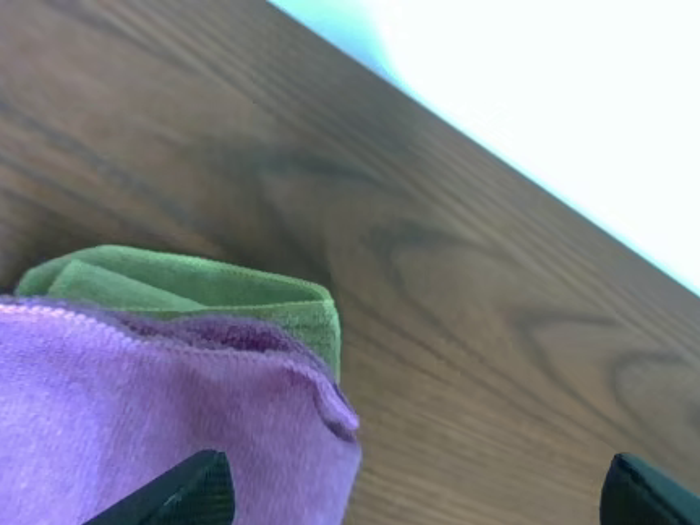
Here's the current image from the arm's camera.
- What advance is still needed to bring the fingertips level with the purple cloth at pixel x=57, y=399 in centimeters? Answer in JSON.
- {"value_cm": 6.7}
